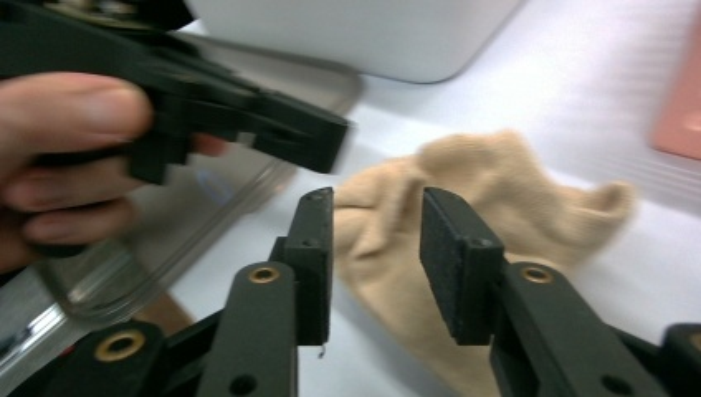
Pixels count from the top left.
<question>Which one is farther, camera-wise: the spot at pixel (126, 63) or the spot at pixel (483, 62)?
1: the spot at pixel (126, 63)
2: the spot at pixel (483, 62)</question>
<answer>2</answer>
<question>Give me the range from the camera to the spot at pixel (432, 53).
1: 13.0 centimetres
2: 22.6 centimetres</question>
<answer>2</answer>
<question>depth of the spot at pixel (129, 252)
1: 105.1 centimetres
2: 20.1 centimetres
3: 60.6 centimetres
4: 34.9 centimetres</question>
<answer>2</answer>
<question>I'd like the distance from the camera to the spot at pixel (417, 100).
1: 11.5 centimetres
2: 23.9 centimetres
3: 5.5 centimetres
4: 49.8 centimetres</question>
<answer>2</answer>
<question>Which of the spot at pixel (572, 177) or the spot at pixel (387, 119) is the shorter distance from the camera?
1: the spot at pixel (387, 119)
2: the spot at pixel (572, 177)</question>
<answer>2</answer>
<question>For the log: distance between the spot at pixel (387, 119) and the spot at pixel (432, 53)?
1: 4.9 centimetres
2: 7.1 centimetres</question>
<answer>1</answer>
